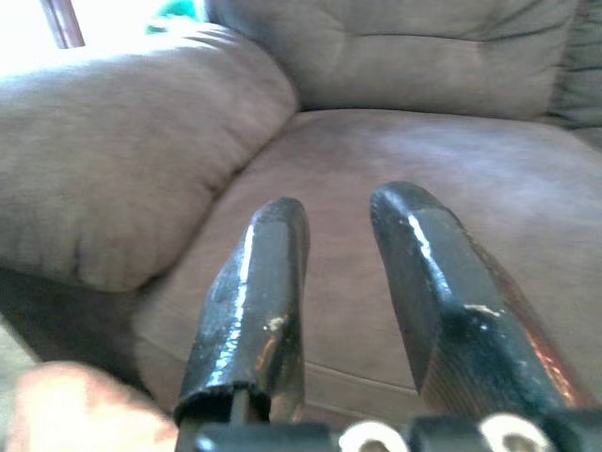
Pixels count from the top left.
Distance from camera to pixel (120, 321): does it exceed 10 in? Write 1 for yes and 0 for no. 1
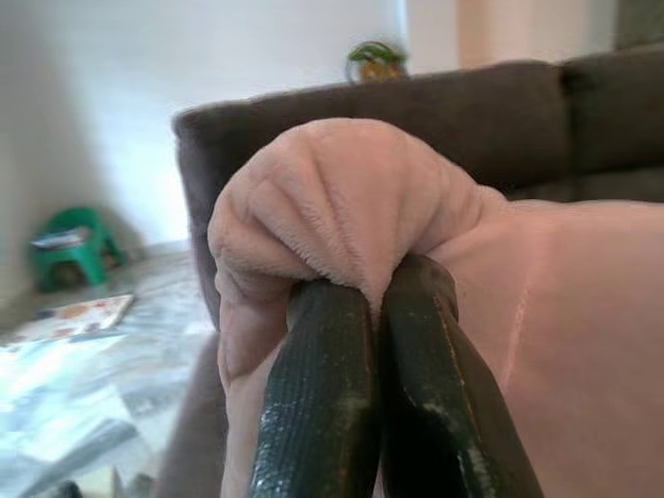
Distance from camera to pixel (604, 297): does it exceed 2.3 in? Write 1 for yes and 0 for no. 1
